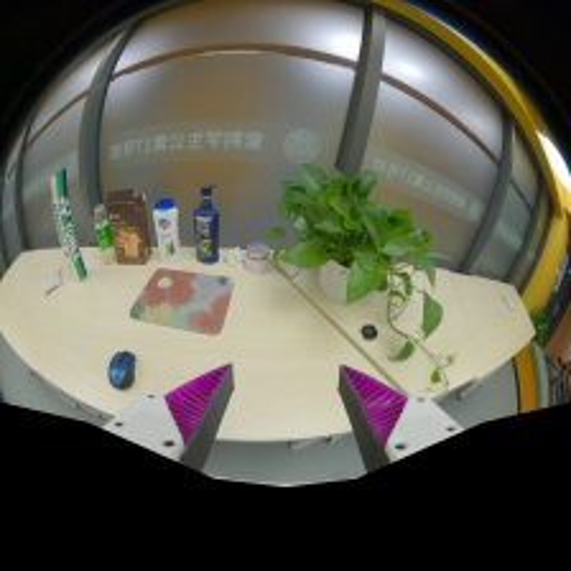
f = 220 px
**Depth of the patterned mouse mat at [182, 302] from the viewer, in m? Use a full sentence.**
The camera sees the patterned mouse mat at [182, 302] at a depth of 0.528 m.

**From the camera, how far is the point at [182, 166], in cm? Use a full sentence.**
Relative to the camera, the point at [182, 166] sits at a depth of 62.8 cm.

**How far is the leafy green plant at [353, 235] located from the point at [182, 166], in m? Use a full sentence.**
A string stretched from the leafy green plant at [353, 235] to the point at [182, 166] would measure 0.605 m.

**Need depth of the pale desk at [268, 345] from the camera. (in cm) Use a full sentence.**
The range from the camera to the pale desk at [268, 345] is 48.0 cm.

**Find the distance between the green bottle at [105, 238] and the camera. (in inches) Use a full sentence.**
Looking through the camera, the green bottle at [105, 238] is about 20.9 in away.

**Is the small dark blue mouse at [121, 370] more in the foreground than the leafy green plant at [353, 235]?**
yes

